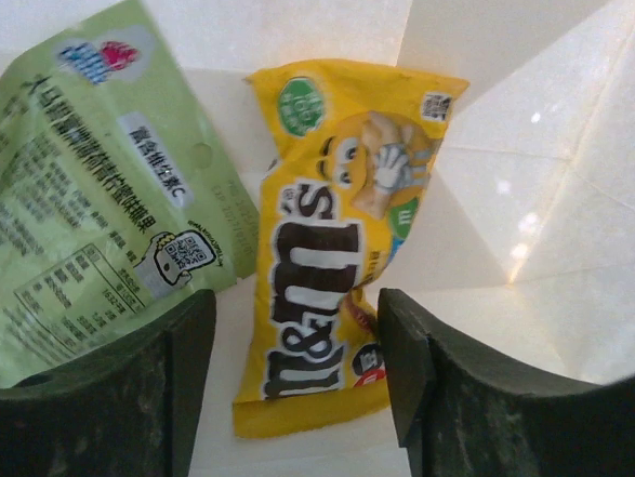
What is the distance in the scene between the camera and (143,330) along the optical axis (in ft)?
0.340

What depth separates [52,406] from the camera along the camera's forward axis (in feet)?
0.181

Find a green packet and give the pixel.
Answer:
[89,188]

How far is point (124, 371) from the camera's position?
0.256 feet

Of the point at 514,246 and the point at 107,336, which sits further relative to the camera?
the point at 514,246

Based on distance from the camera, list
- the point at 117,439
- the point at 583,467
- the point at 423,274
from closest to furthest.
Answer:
the point at 583,467
the point at 117,439
the point at 423,274

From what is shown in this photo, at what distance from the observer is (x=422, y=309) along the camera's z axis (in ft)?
0.384

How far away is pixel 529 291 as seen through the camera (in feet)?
0.681

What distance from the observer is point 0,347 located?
13.4cm

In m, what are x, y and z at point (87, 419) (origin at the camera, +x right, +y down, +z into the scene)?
(-0.035, 0.027, 0.063)

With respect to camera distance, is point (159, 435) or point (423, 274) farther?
point (423, 274)

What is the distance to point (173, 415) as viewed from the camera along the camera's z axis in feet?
0.334

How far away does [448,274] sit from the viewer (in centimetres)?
19.4

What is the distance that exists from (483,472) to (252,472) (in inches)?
4.19

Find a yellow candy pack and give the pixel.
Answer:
(331, 253)

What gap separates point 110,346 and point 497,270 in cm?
16.8

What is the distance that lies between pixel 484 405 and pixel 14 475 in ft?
0.209

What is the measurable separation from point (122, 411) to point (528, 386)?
0.068 meters

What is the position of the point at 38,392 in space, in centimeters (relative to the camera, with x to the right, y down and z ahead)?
(-4.3, 2.4, 6.5)
